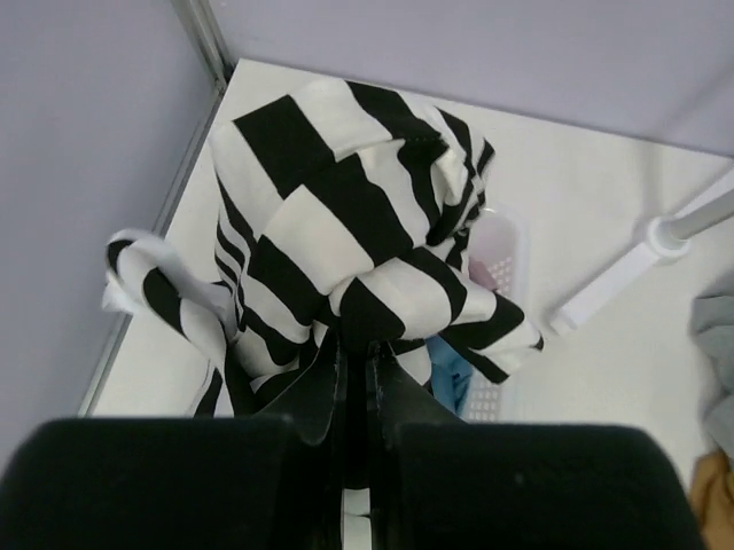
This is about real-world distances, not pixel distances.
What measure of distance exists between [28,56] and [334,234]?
40.3 cm

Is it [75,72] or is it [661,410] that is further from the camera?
[661,410]

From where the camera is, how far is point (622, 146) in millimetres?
577

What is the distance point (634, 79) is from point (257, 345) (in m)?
0.56

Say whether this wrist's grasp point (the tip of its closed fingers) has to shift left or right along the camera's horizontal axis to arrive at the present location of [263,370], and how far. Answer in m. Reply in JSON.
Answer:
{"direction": "left", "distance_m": 0.034}

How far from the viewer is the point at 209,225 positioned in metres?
0.55

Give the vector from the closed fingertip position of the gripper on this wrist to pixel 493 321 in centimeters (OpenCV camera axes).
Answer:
(4.5, -0.5, 0.4)

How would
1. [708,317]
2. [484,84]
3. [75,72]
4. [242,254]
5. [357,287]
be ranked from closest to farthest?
[357,287]
[242,254]
[75,72]
[708,317]
[484,84]

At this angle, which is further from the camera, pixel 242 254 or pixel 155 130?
pixel 155 130

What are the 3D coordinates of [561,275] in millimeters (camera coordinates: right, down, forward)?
(229, -4, 530)

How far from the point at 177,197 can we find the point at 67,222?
0.16 metres

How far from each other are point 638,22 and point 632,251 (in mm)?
242

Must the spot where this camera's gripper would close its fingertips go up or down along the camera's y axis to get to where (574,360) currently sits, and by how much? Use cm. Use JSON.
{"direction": "down", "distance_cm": 7.3}

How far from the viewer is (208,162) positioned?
0.58m

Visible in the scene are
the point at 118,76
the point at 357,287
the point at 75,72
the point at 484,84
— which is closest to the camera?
the point at 357,287

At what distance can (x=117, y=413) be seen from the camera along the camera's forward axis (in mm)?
492

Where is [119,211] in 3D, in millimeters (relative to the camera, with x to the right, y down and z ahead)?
(-294, -80, 523)

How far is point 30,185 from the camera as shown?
39.5 centimetres

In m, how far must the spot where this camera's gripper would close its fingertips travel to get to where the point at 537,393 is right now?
0.41

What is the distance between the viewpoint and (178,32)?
1.806ft

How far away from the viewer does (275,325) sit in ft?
0.45

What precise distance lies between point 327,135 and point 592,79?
527mm

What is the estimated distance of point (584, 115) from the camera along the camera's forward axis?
23.11 inches

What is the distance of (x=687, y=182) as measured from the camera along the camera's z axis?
0.56 metres

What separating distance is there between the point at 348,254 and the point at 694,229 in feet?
1.73

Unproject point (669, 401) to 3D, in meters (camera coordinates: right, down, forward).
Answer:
(0.332, 0.135, 0.489)
